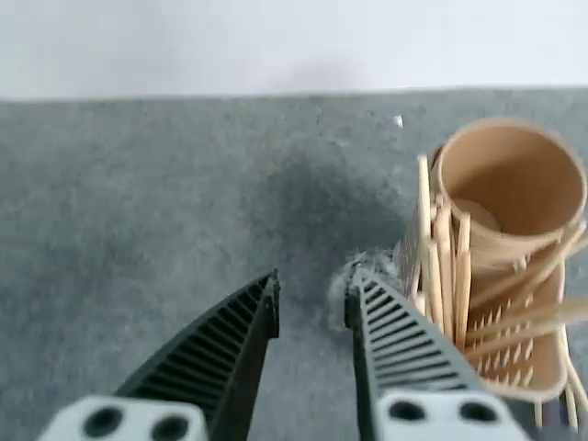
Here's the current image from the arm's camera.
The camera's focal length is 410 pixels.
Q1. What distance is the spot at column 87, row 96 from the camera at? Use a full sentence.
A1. The scene depth at the spot at column 87, row 96 is 504 millimeters.

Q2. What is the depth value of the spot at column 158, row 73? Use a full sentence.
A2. The spot at column 158, row 73 appears at a camera distance of 469 millimeters.

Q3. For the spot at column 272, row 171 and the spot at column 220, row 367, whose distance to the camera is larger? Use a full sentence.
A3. Seen from the camera, of the spot at column 272, row 171 and the spot at column 220, row 367 the further one is the spot at column 272, row 171.

